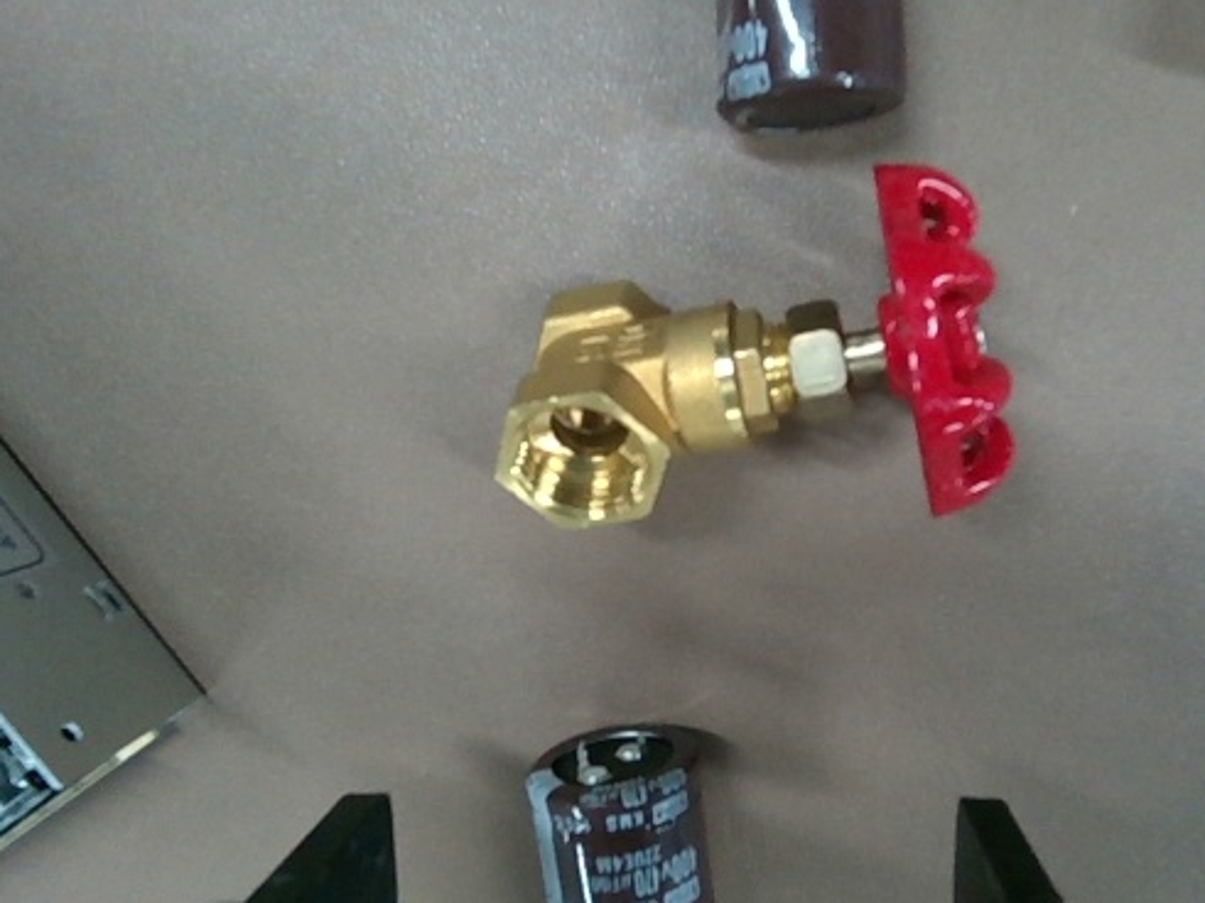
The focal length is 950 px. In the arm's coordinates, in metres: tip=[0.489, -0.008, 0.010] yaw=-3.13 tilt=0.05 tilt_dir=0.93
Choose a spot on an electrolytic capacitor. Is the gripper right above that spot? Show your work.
Electrolytic capacitor: pixel (631, 879)
Going straight down, the gripper lands at: (674, 850)
Gap right in the image ~ -0.007 m
Gap up in the image ~ -0.002 m
Image right, in the arm's axes = (cos(yaw), sin(yaw)) = (cos(-3.13), sin(-3.13)) = (-1.000, -0.012)
Image up, in the arm's axes = (-sin(yaw), cos(yaw)) = (0.012, -1.000)
Move = gap right * image right + gap up * image up = -0.007 * (-1.000, -0.012) + (-0.002) * (0.012, -1.000) = (0.007, 0.002) m
Goal = tip + move = (0.489, -0.008) + (0.007, 0.002) = (0.496, -0.006) m
Length of the move = sqrt(0.007**2 + 0.002**2) = 0.007 m
Lined up (within 0.02 m)? 0.007 < 0.02, so yes
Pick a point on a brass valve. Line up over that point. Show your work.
Brass valve: pixel (762, 376)
Going straight down, the gripper lands at: (674, 850)
Gap right in the image ~ 0.016 m
Gap up in the image ~ 0.081 m
Image right, in the arm's axes = (cos(yaw), sin(yaw)) = (cos(-3.13), sin(-3.13)) = (-1.000, -0.012)
Image up, in the arm's axes = (-sin(yaw), cos(yaw)) = (0.012, -1.000)
Move = gap right * image right + gap up * image up = 0.016 * (-1.000, -0.012) + 0.081 * (0.012, -1.000) = (-0.015, -0.081) m
Goal = tip + move = (0.489, -0.008) + (-0.015, -0.081) = (0.474, -0.089) m
Length of the move = sqrt((-0.015)**2 + (-0.081)**2) = 0.082 m
Already lined up (within 0.02 m)? 0.082 >= 0.02, so no
